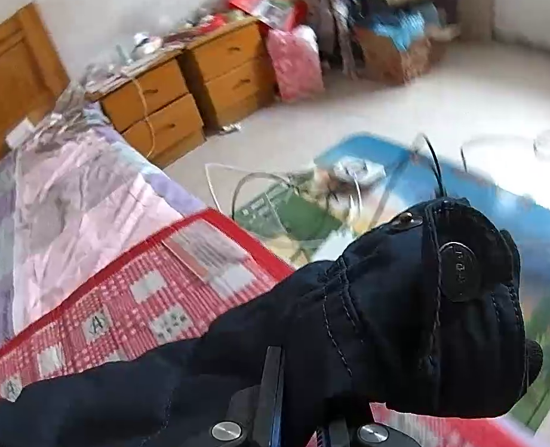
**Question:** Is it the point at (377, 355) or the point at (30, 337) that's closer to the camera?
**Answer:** the point at (377, 355)

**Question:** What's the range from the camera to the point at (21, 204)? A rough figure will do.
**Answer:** roughly 33 in

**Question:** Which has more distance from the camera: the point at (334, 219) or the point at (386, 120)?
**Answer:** the point at (386, 120)

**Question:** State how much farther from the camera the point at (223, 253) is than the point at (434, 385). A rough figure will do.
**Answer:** roughly 13 in

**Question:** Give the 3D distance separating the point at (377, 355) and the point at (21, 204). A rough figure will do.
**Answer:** roughly 41 in

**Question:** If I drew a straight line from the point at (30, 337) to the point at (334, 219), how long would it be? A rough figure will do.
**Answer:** roughly 19 in

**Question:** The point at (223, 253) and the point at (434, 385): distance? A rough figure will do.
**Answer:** roughly 14 in

